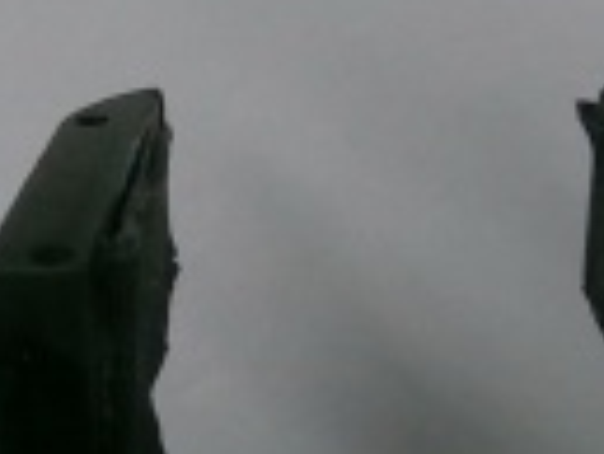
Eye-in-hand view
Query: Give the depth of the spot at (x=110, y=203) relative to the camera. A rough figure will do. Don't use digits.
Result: eight centimetres
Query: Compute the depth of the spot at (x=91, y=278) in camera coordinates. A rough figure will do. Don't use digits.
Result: seven centimetres
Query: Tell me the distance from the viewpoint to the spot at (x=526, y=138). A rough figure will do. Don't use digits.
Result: fifteen centimetres
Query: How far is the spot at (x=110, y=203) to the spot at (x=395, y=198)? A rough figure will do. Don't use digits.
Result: eight centimetres
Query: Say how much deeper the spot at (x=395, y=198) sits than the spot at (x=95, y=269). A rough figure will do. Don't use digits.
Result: eight centimetres
